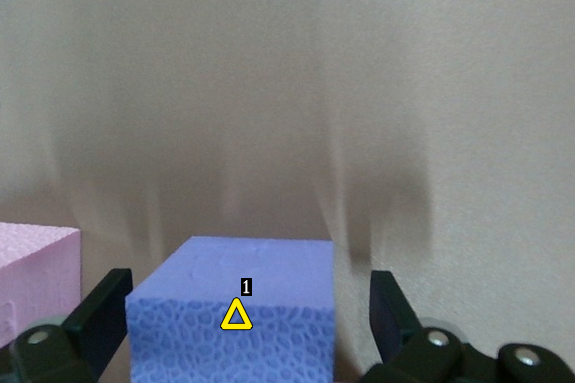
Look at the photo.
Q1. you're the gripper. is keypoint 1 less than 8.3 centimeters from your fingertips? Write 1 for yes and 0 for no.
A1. 1

